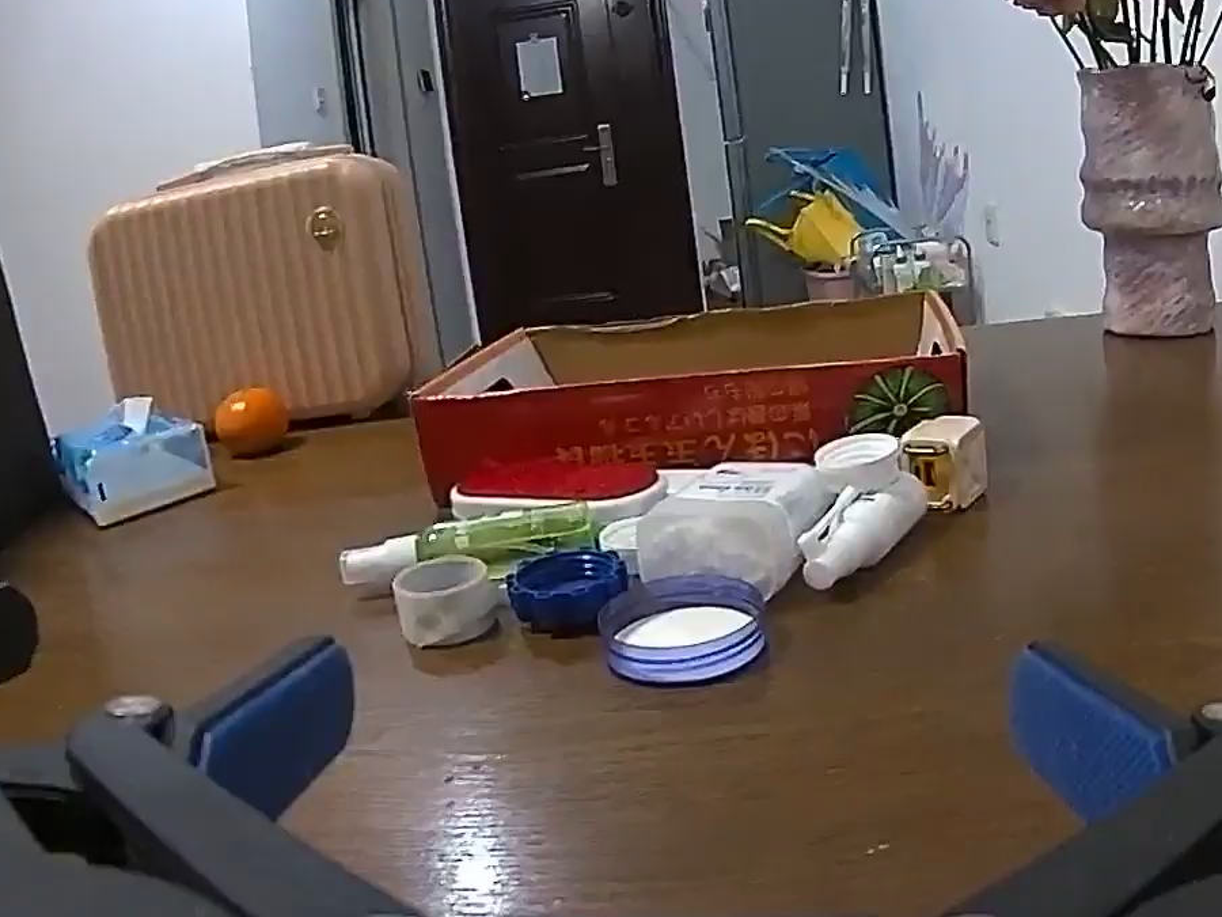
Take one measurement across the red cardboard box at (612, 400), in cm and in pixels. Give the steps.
Real span ≈ 32.7 cm
Edges: (415, 424), (965, 359)
Span in the image = √((965 − 415)² + (424 − 359)²) = 554 px
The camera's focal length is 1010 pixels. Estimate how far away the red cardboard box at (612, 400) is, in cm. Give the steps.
Depth = focal length × real span / span in the image = 1010 × 32.7 / 554 = 59.6 cm
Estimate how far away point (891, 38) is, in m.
3.070
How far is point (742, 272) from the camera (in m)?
3.604
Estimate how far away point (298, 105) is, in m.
3.228
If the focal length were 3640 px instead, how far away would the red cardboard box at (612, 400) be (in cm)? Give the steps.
Depth = focal length × real span / span in the image = 3640 × 32.7 / 554 = 214.9 cm
